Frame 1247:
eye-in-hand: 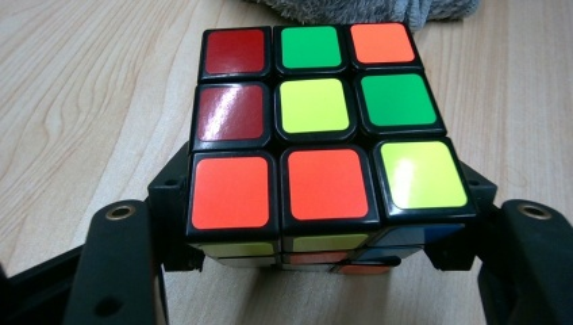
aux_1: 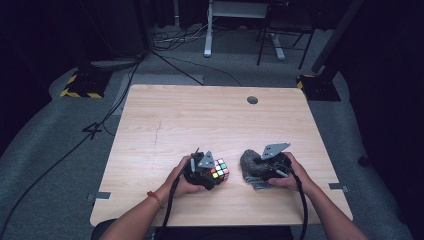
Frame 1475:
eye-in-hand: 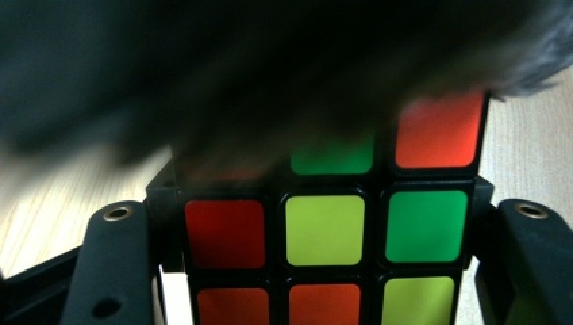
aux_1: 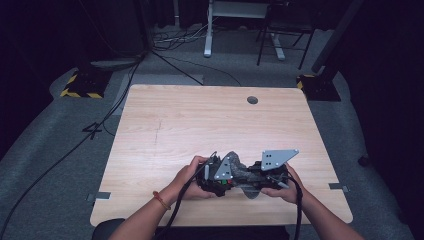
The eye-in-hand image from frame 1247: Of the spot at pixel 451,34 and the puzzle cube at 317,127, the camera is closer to the puzzle cube at 317,127.
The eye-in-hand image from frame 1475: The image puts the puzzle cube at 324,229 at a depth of 7 cm.
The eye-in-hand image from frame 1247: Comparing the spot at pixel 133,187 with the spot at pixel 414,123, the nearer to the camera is the spot at pixel 414,123.
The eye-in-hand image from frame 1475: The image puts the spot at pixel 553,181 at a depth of 14 cm.
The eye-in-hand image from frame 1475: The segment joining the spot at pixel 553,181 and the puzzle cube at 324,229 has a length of 14 cm.
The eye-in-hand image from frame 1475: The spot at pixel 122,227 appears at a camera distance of 7 cm.
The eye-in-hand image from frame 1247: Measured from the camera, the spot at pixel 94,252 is 5 cm away.
